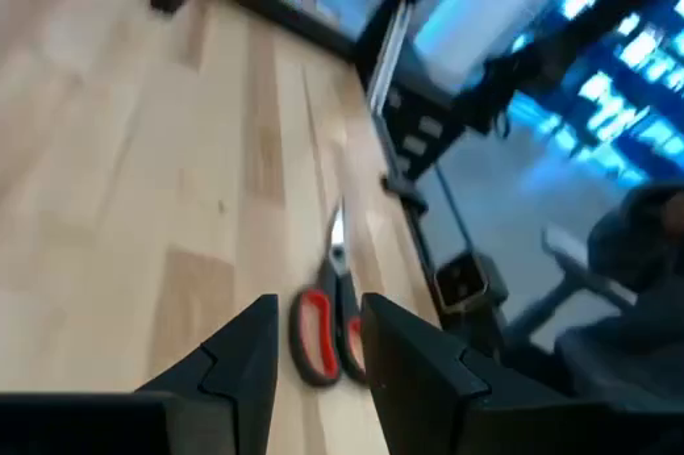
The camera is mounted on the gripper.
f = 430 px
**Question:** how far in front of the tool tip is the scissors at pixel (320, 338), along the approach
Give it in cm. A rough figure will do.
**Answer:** 14 centimeters more.

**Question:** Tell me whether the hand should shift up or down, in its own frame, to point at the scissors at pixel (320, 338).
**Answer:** The gripper should go down.

